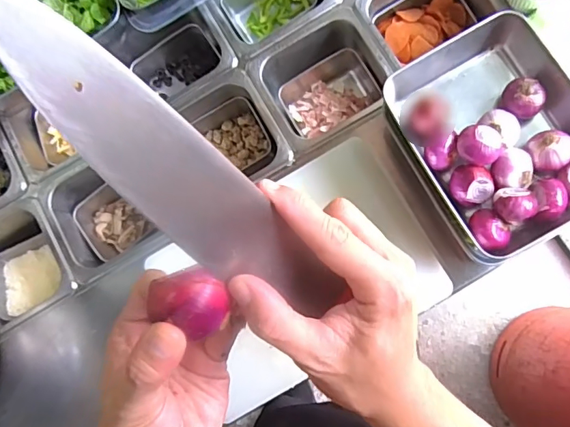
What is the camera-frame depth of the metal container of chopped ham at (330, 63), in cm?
71.0
